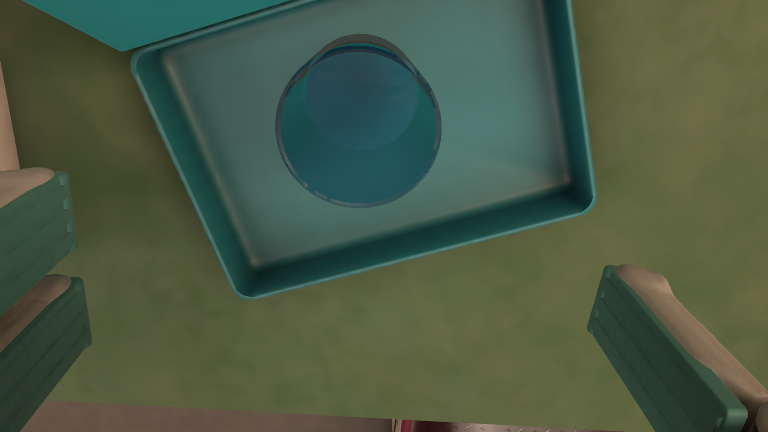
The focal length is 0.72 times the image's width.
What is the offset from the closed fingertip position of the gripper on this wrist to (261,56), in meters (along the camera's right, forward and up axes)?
(-0.053, 0.152, 0.096)

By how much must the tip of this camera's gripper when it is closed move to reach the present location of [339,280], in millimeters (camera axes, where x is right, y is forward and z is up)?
(-18, 210, -25)

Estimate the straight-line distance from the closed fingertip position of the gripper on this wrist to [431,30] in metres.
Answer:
0.187

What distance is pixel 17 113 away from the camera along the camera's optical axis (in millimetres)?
295

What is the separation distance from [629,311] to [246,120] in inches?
9.03

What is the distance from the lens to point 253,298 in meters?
0.306

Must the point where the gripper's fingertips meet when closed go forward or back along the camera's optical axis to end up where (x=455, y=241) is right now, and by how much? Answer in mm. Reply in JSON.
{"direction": "forward", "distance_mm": 166}

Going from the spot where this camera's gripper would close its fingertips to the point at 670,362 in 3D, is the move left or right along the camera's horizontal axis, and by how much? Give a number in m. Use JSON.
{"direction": "right", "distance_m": 0.062}

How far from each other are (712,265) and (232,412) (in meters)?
1.324

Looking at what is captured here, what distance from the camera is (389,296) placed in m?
0.347

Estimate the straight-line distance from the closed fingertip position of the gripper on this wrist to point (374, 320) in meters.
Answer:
0.228

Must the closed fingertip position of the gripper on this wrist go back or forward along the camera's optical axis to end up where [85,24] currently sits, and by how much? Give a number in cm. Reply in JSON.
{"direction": "forward", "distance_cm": 8.4}

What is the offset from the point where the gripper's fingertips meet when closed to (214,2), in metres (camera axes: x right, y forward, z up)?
(-0.059, 0.093, 0.101)

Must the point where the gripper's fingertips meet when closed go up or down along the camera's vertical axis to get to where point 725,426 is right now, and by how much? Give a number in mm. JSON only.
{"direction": "down", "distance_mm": 19}

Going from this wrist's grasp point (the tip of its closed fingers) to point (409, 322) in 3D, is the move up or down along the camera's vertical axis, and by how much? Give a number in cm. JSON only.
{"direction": "down", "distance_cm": 5.3}

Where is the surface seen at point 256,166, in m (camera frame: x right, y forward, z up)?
(-0.070, 0.307, 0.027)

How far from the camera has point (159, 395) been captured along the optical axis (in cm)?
37.5

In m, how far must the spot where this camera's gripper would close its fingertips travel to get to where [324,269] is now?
0.181

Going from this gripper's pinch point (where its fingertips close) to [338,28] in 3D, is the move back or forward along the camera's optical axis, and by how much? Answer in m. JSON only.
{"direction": "forward", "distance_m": 0.147}

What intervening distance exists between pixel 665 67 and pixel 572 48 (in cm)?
7.2
